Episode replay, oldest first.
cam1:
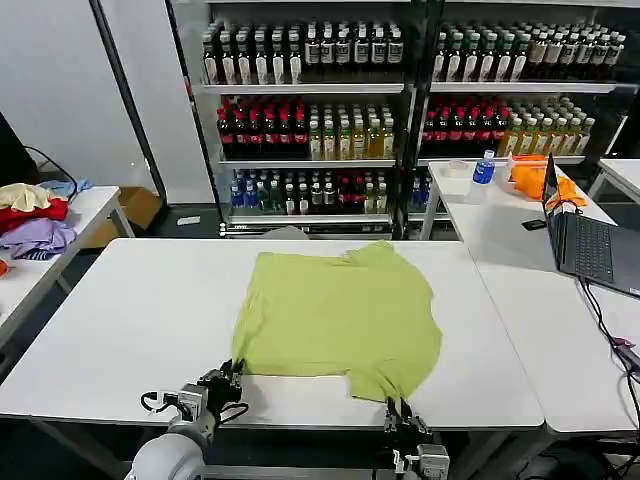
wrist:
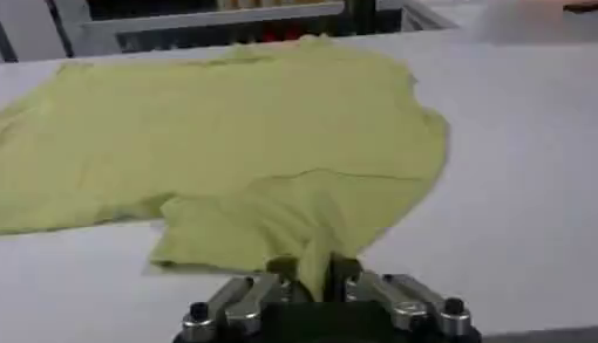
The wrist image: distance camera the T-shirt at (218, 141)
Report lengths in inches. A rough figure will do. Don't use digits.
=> fifteen inches
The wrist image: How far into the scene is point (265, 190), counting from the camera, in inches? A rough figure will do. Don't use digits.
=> twelve inches
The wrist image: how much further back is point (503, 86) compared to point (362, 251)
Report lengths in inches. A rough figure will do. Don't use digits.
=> eight inches
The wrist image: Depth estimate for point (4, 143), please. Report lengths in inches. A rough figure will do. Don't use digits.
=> sixteen inches
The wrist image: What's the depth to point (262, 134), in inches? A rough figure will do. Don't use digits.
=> fifteen inches
